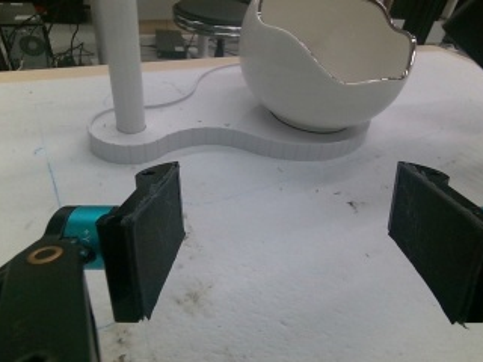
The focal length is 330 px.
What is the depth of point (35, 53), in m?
1.317
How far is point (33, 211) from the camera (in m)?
0.185
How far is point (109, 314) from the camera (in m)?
0.143
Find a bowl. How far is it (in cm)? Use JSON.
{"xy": [328, 55], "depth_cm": 32.2}
